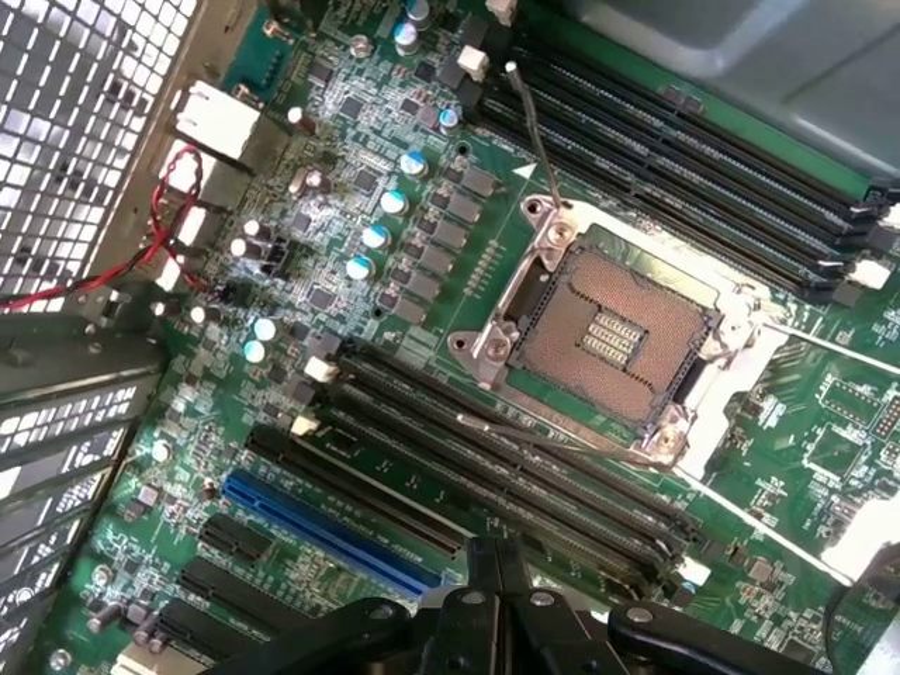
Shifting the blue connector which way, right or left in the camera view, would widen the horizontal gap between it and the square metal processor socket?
left
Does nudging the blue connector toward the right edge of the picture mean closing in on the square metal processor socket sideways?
yes
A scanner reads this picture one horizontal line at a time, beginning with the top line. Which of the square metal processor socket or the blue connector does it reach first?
the square metal processor socket
